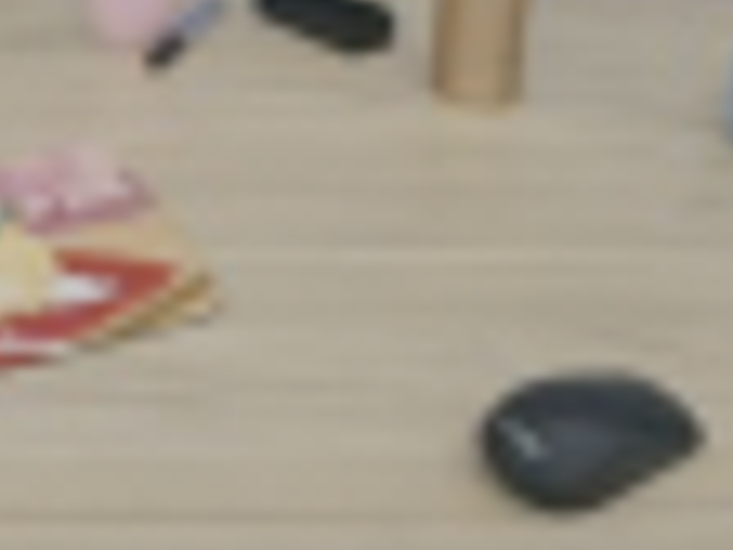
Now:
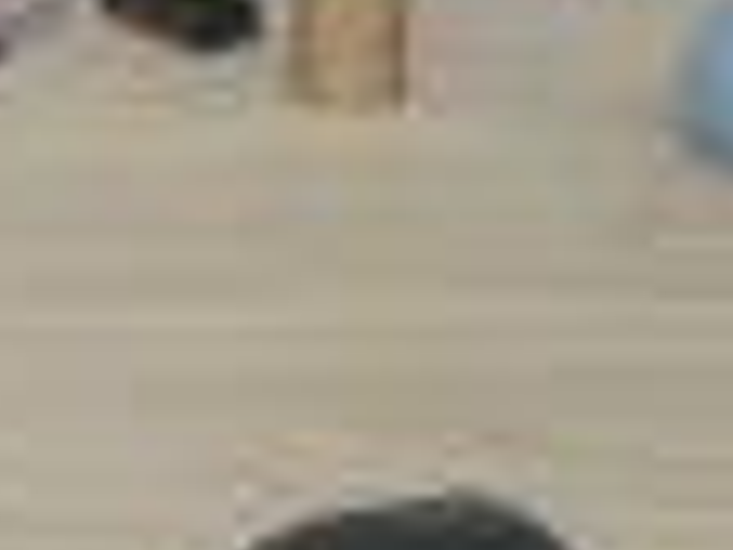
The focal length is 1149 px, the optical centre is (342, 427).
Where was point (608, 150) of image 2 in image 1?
[675, 144]
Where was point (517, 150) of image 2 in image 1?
[608, 143]
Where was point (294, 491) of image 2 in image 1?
[507, 367]
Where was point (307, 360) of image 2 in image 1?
[493, 288]
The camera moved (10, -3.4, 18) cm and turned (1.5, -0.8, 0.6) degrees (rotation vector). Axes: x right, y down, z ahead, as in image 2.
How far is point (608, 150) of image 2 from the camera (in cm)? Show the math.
Match in image 1: (675, 144)
Lens distortion: too large to triangulate
Estimated depth ≈ 58.2 cm
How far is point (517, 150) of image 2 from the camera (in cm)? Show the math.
Match in image 1: (608, 143)
Lens distortion: too large to triangulate
Estimated depth ≈ 57.7 cm
